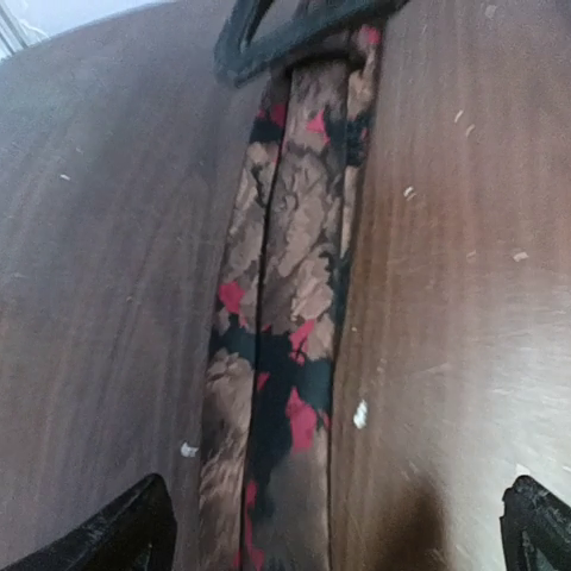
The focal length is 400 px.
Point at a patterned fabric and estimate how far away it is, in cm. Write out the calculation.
Pixel: (284, 270)
Edge pixels: (218, 292), (344, 304)
Size in the image = sqrt((344 - 218)^2 + (304 - 292)^2) = 127 px
Physical size: about 5.5 cm
Depth = focal length * physical size / size in the image = 400 * 5.5 / 127 = 17.3 cm
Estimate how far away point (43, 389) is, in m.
0.159
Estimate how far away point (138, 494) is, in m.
0.078
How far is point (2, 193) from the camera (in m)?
0.224
